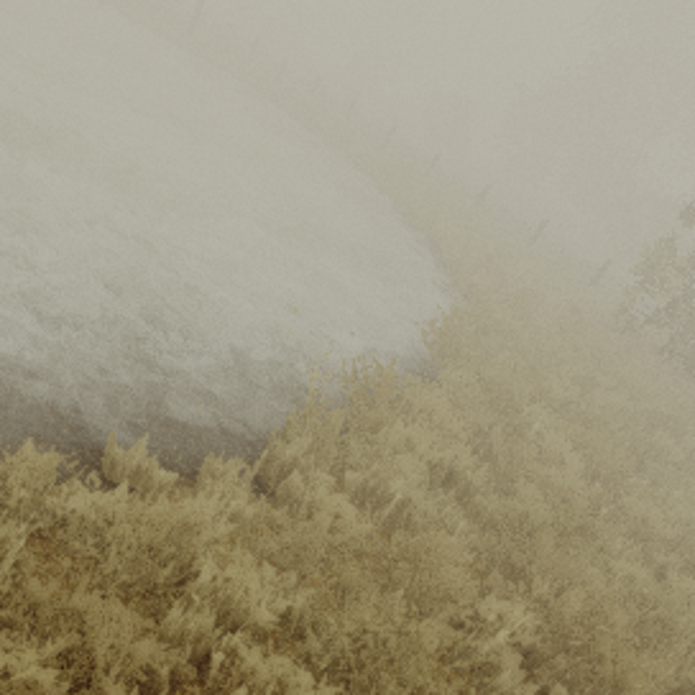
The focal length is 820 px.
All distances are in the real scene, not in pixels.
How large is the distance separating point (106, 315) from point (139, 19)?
94.4 feet

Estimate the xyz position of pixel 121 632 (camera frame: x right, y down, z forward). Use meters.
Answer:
(-0.92, 1.16, 3.10)

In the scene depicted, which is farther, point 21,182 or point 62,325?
point 21,182

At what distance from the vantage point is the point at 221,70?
31.8 meters

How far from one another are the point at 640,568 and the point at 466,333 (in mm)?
4650

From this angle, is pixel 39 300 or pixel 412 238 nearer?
pixel 39 300

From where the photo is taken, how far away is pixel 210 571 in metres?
4.11

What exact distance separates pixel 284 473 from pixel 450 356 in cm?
551

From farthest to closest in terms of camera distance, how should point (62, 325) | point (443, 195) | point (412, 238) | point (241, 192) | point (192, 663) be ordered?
point (443, 195), point (412, 238), point (241, 192), point (62, 325), point (192, 663)

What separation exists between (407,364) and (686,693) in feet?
17.9

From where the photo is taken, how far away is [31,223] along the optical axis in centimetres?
873

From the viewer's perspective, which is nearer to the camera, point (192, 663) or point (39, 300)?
point (192, 663)

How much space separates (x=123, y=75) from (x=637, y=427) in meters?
15.4

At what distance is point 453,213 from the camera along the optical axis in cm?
2490

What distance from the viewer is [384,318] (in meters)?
12.5

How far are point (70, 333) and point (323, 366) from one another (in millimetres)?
3213

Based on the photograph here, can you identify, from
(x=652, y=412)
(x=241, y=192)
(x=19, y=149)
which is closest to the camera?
(x=19, y=149)

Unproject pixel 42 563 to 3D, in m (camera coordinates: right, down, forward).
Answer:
(-1.62, 1.15, 4.03)

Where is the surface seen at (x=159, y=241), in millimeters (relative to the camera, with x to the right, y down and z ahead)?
(-2464, -1314, 10472)

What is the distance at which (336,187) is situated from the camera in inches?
842

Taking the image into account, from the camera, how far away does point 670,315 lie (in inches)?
750
